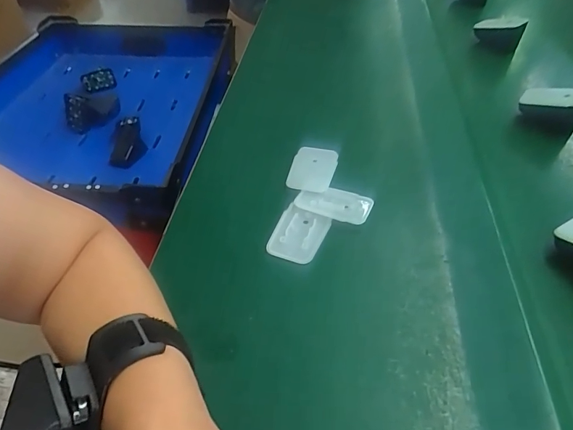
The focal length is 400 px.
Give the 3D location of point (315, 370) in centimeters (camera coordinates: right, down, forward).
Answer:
(2.0, 10.7, 28.0)

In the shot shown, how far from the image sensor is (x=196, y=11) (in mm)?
1958

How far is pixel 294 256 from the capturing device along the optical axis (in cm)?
34.3

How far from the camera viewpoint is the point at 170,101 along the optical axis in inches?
34.15

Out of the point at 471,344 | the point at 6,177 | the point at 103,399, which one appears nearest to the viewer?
the point at 103,399

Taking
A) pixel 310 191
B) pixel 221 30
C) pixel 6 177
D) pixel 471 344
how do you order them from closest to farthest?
pixel 6 177 → pixel 471 344 → pixel 310 191 → pixel 221 30

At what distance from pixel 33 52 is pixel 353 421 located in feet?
3.370

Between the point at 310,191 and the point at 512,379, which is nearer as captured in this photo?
the point at 512,379

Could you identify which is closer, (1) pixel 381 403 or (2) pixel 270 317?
(1) pixel 381 403

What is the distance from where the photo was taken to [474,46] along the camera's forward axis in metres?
0.608

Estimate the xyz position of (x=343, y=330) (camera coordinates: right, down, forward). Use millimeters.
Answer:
(42, 85, 298)

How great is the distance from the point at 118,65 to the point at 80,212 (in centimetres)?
75.4

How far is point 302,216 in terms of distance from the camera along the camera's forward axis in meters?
0.371

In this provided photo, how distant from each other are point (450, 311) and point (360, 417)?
0.340 ft

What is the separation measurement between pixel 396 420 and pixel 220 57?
0.831 metres

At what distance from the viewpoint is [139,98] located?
0.887 metres

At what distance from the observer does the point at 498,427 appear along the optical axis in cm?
24.4

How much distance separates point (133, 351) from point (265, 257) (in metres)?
0.155

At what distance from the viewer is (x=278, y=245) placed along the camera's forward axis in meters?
0.352

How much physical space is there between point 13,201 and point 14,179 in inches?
0.53

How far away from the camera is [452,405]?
0.840ft

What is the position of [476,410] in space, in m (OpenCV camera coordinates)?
(0.119, 0.122, 0.253)

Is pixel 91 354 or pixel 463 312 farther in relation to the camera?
pixel 463 312
